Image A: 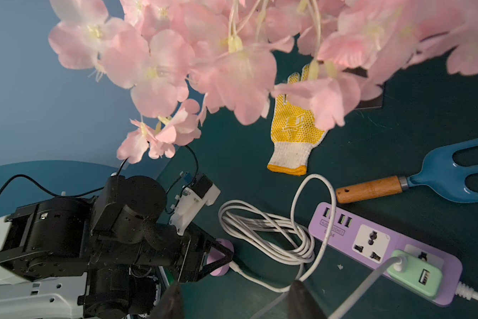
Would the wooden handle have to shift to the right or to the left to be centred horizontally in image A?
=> left
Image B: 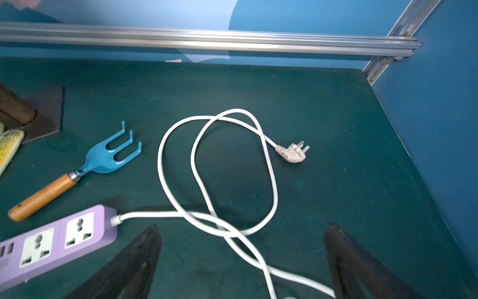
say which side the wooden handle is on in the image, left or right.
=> left
